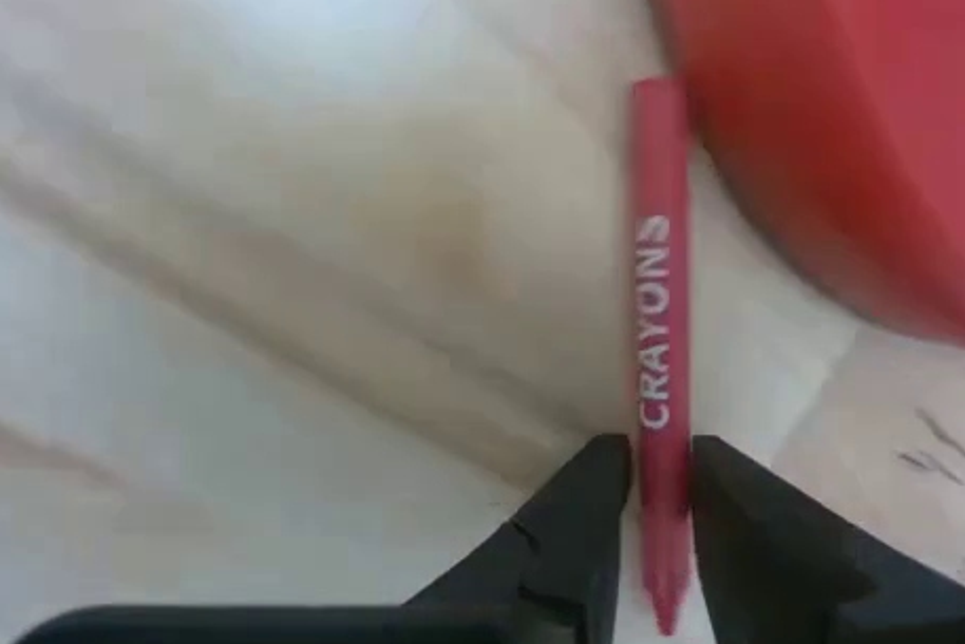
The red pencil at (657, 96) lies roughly 5.5 centimetres from the fingertips.
